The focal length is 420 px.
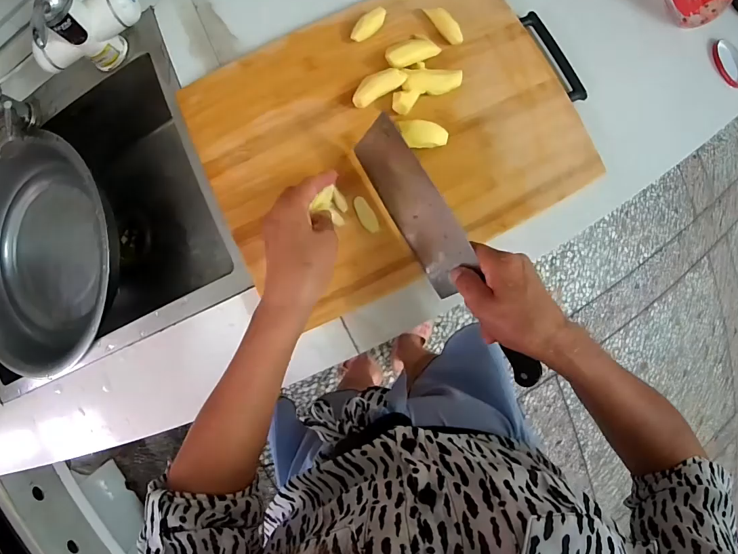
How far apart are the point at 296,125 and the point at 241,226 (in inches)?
4.63

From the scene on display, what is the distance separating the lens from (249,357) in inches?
11.89

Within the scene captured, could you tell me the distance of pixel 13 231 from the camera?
0.50m

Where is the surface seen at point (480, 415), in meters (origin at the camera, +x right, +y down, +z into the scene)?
(0.126, 0.156, 0.440)

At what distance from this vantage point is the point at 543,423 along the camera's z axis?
137.4 centimetres

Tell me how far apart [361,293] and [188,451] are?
0.22 meters

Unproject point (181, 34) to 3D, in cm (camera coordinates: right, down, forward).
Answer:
(-23.3, -29.8, 41.9)

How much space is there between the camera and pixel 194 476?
0.891ft

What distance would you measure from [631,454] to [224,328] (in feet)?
1.40

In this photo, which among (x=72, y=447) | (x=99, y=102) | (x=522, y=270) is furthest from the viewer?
(x=99, y=102)

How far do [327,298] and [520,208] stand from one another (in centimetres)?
22.0

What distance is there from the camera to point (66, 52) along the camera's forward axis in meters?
0.34

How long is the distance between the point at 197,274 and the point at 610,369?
585 millimetres

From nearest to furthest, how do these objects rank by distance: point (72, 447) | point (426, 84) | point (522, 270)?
1. point (522, 270)
2. point (426, 84)
3. point (72, 447)

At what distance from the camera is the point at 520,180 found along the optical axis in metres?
0.41

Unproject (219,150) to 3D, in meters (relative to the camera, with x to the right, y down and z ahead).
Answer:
(-0.154, -0.128, 0.397)

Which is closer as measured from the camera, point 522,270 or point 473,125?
point 522,270

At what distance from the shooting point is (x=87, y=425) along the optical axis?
447mm

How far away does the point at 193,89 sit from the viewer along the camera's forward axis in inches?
15.71

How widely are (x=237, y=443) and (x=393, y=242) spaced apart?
0.777ft

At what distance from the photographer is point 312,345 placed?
0.44 m

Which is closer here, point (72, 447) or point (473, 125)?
point (473, 125)
